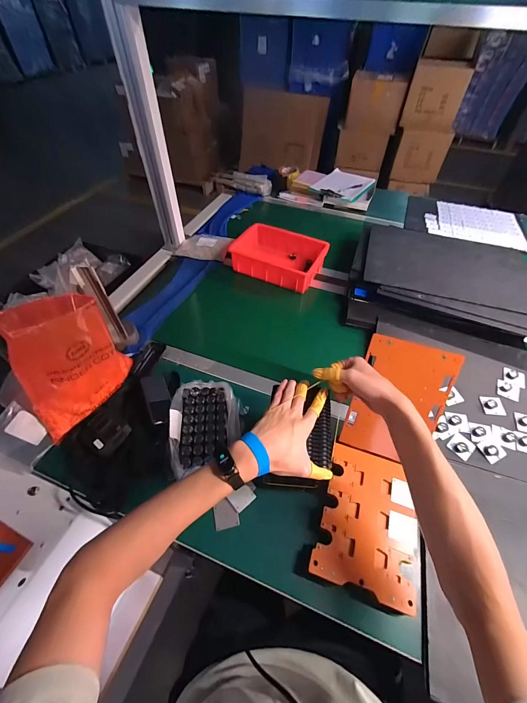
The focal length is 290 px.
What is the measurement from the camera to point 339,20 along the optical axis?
1.879 metres

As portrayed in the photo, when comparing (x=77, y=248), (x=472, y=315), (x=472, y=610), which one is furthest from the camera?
(x=77, y=248)

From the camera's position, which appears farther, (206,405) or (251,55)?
(251,55)

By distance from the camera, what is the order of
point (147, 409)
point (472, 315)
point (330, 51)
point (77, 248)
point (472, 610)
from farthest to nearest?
point (330, 51) → point (77, 248) → point (472, 315) → point (147, 409) → point (472, 610)

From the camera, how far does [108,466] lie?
1.874 ft

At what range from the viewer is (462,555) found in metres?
0.340

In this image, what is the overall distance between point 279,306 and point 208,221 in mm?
482

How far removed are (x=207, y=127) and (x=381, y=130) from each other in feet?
4.230

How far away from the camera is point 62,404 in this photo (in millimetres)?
628

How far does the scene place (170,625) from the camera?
878mm

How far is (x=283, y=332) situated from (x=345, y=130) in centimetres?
194.9

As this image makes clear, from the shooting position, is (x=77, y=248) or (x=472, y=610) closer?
(x=472, y=610)

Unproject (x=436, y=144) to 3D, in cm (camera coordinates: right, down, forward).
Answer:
(111.9, -134.2, 189.1)

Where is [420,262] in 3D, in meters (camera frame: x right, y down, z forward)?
(0.470, -0.266, 0.874)

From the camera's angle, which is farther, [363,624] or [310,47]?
[310,47]

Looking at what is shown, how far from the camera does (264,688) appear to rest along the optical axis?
379 mm

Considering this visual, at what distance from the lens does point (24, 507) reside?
565mm

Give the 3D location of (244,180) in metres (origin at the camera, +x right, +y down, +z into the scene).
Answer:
(-0.084, -0.771, 1.315)

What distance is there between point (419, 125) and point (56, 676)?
2660 millimetres

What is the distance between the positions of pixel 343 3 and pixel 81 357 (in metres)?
2.646

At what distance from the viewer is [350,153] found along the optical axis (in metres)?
2.237

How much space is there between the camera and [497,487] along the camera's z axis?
1.844 ft

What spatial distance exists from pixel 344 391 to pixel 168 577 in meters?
0.909
